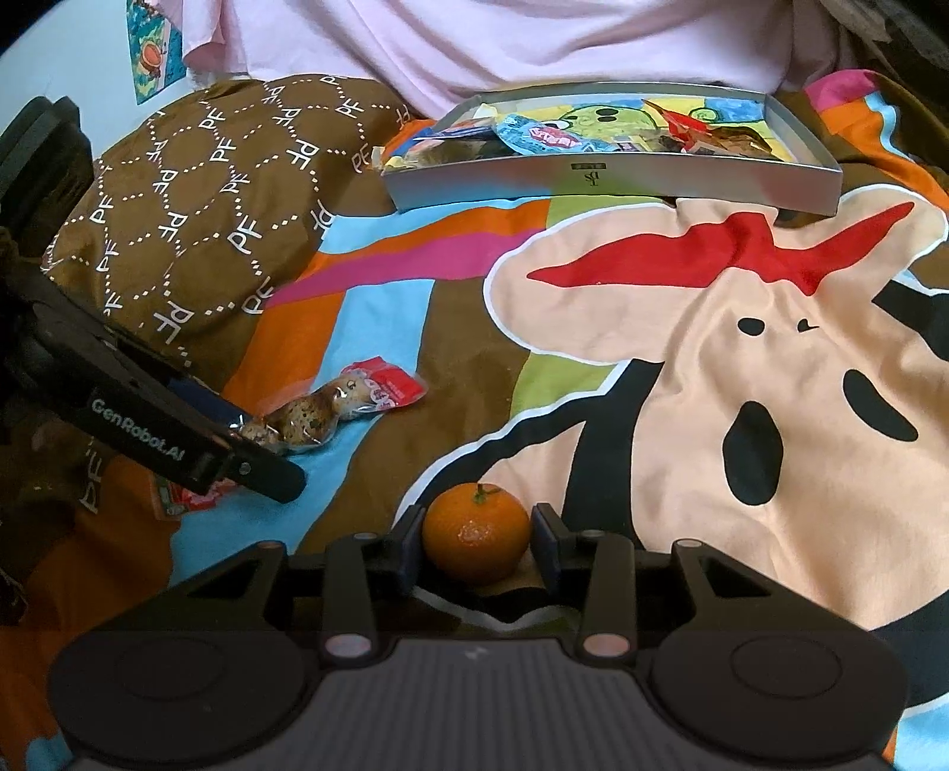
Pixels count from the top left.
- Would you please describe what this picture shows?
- A black gripper holds a small orange fruit above a colourful bedspread with a cartoon animal on it, while another gripper is near some packaged food and a shallow box of snacks sits behind.
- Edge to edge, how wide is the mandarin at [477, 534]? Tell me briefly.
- The real width of the mandarin at [477, 534] is roughly 3.2 cm.
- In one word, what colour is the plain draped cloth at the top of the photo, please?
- Pink
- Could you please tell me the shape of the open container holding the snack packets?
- Rectangular with low sides
